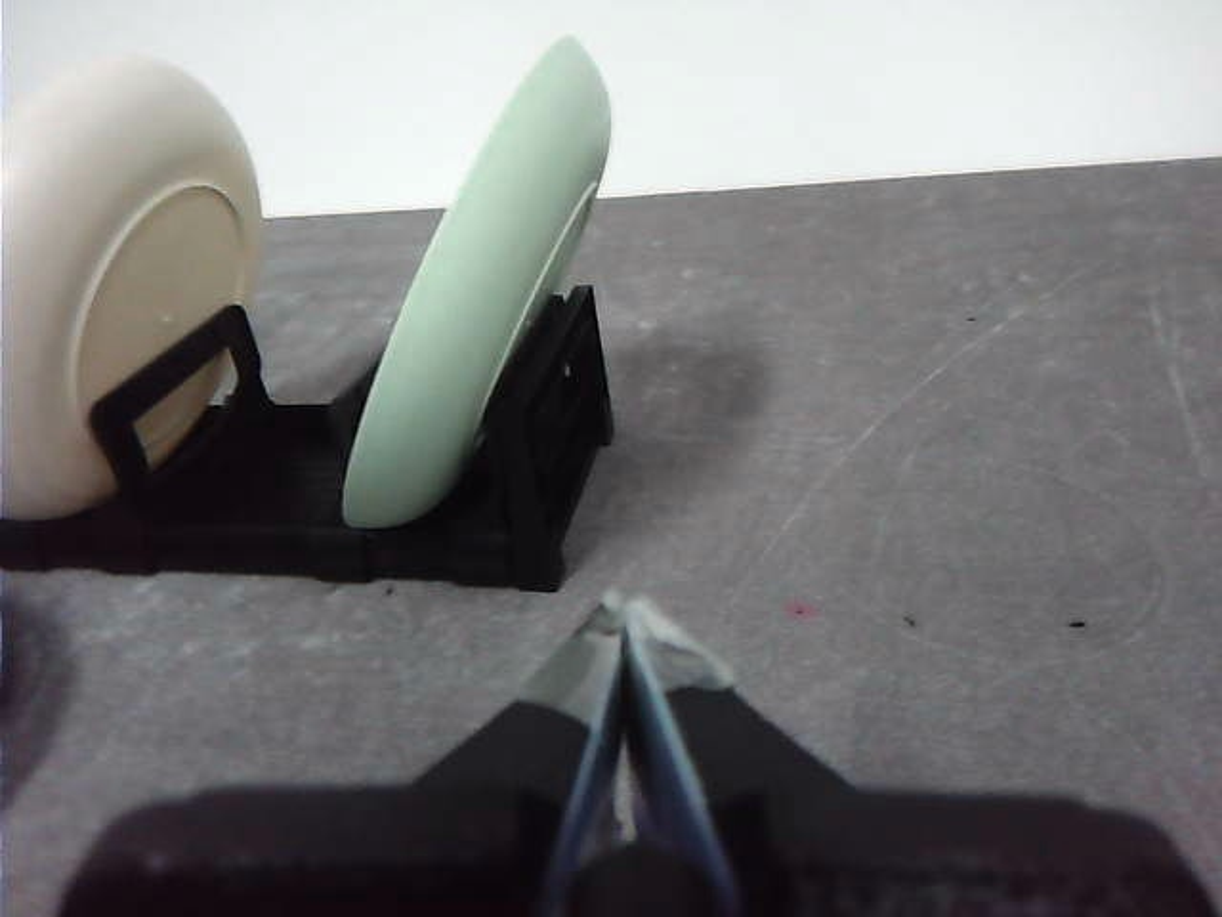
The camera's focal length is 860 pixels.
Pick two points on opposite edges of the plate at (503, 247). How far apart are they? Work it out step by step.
Real span ≈ 17.4 cm
Edge pixels: (363, 526), (594, 65)
Span in the image = √((594 − 363)² + (526 − 65)²) = 516 px
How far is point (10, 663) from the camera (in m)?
0.329
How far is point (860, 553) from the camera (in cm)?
32.9
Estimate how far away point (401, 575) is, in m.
0.346
